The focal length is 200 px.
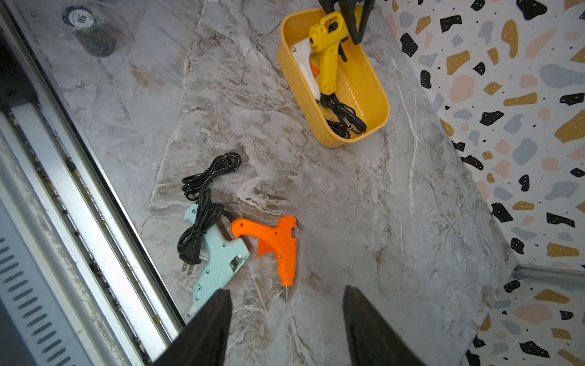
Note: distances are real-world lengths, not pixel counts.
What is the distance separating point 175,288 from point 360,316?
0.987 feet

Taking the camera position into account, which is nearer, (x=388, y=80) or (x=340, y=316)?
(x=340, y=316)

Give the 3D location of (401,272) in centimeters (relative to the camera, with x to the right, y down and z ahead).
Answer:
(23.4, 17.5, 42.3)

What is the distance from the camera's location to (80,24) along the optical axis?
27.3 cm

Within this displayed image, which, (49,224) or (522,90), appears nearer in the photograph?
(49,224)

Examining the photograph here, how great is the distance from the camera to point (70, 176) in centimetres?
27.5

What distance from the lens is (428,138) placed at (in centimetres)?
52.3

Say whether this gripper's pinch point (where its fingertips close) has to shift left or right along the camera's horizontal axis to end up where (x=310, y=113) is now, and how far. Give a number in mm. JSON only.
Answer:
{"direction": "right", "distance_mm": 40}

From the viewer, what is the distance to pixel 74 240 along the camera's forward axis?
0.882ft

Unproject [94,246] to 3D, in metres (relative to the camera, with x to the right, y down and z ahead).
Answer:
(-0.256, 0.079, 0.270)

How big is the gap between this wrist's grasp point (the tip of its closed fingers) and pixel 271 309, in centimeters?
27.3

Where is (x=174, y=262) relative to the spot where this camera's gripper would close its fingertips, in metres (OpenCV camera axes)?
(-0.166, 0.058, 0.202)

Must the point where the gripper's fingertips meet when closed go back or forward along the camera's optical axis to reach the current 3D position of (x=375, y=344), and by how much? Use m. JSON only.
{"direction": "back", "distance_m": 0.031}

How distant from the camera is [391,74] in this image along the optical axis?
52.0 cm

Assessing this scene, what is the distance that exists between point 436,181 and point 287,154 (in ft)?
1.27

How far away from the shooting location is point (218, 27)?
385mm

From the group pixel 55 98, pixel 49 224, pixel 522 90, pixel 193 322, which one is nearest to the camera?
pixel 193 322

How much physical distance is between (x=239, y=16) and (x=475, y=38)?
1.700ft

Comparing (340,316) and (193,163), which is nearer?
(193,163)

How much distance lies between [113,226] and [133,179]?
0.212 ft

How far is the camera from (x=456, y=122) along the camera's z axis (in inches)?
21.80

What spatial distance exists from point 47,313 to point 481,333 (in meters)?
0.85

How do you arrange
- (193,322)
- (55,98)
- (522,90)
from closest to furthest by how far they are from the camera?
(193,322) < (55,98) < (522,90)

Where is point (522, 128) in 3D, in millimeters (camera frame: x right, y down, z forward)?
(527, -112, 459)

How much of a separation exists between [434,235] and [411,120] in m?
0.26

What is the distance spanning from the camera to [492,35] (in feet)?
1.42

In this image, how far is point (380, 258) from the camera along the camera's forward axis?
0.41 meters
